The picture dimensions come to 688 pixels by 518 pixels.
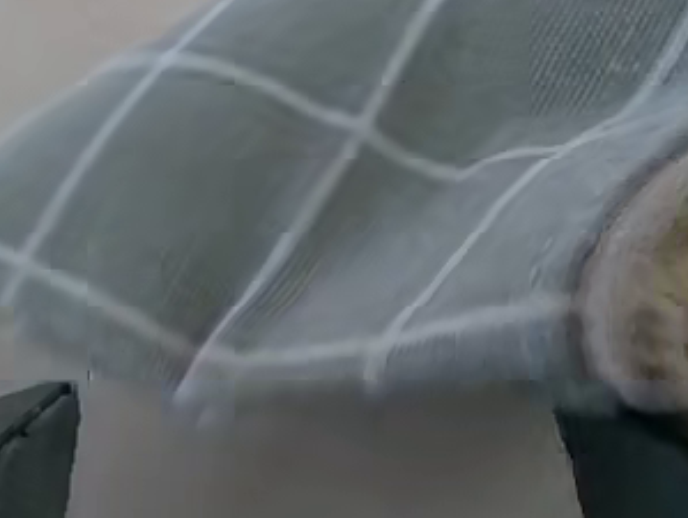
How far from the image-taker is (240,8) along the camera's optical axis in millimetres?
156

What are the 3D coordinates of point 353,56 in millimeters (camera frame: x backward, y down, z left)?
(-147, -31, -1)

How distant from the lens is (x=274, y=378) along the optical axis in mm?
109

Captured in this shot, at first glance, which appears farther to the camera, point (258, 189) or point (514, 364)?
point (258, 189)

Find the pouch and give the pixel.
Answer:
(465, 206)

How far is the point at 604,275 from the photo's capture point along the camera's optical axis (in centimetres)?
8.0

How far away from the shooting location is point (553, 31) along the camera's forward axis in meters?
0.14

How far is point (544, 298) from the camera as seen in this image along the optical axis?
0.262ft

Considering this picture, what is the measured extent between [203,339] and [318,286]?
17 millimetres

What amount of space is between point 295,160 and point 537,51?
4.0cm

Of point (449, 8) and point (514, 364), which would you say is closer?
point (514, 364)

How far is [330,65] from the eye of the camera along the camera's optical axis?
0.478ft

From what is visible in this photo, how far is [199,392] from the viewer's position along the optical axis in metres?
0.12

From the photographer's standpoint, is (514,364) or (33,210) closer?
(514,364)

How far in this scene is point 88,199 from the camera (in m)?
0.13

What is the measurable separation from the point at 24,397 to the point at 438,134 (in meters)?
0.07

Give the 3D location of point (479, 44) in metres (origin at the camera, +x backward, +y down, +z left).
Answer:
(-0.147, -0.033, -0.020)

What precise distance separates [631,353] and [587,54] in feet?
0.24
